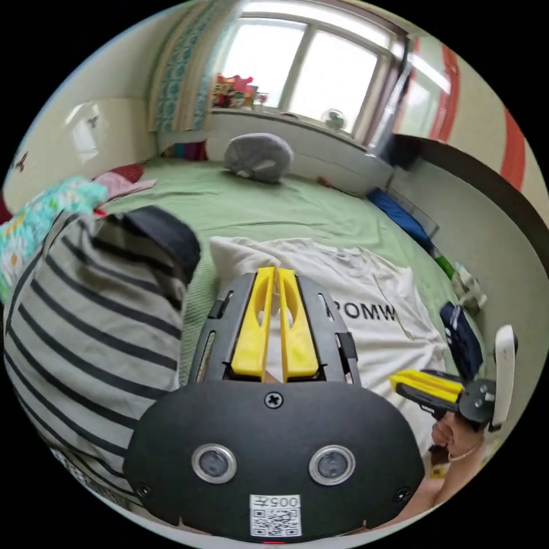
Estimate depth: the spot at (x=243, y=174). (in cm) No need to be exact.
82 centimeters
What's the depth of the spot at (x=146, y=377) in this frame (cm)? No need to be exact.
10 centimeters
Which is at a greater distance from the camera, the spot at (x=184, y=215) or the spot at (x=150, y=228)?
the spot at (x=184, y=215)
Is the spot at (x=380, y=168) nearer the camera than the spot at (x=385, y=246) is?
no
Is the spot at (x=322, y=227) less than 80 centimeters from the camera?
yes
